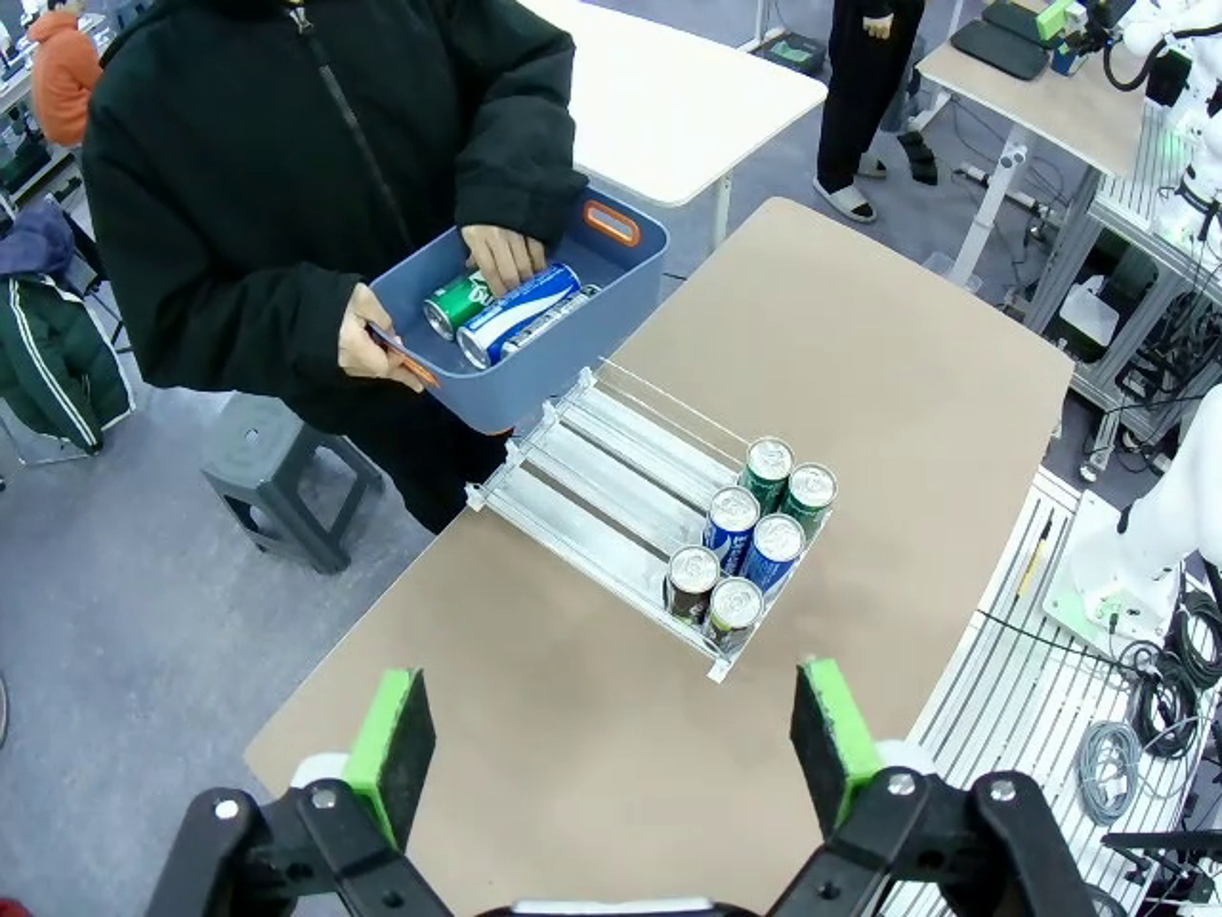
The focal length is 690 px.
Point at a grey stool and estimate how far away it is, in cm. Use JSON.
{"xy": [260, 449], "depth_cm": 146.2}
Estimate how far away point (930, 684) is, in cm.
71.8
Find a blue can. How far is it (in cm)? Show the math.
Pixel: (482, 339)
Opposite edges: (466, 355), (569, 269)
Apparent size = √((569 - 466)² + (355 - 269)²) = 134 px
Actual size ≈ 14.8 cm
Depth = focal length × actual size / apparent size = 690 × 14.8 / 134 = 76.2 cm
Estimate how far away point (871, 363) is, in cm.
94.1
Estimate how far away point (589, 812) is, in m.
0.671
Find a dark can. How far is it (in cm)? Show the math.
Pixel: (694, 572)
Opposite edges: (667, 575), (710, 590)
Apparent size = √((710 - 667)² + (590 - 575)²) = 46 px
Actual size ≈ 4.5 cm
Depth = focal length × actual size / apparent size = 690 × 4.5 / 46 = 67.5 cm
